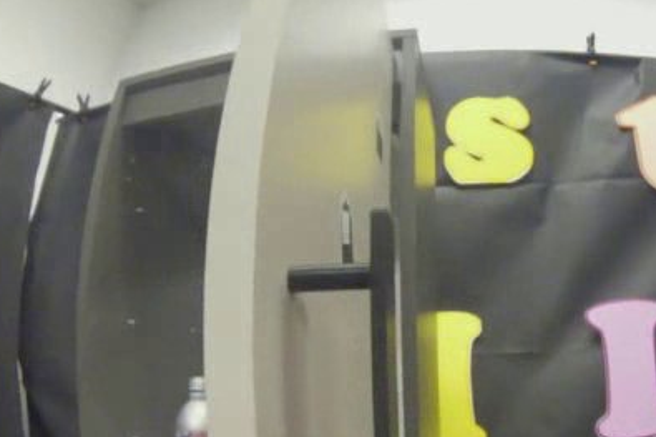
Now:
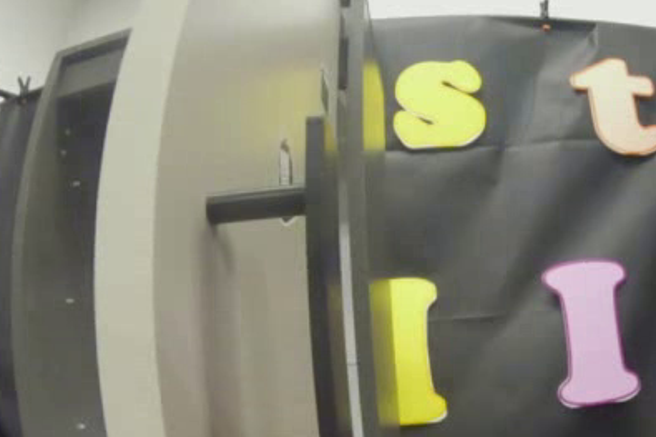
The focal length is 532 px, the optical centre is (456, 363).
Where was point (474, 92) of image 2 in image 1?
[522, 129]
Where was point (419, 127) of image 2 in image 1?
[468, 162]
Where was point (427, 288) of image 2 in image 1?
[473, 322]
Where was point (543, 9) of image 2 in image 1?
[590, 44]
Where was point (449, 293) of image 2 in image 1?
[493, 328]
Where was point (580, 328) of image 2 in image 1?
[620, 365]
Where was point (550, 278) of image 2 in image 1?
[592, 316]
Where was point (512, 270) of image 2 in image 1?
[556, 307]
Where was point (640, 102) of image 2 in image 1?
out of view
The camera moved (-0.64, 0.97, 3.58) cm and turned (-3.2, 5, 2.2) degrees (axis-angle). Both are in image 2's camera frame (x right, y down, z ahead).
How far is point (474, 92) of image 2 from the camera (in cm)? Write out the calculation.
In image 1: (522, 129)
Lens distortion: too large to triangulate
Estimated depth ≈ 102.8 cm
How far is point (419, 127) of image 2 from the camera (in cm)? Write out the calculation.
In image 1: (468, 162)
Lens distortion: too large to triangulate
Estimated depth ≈ 102.7 cm
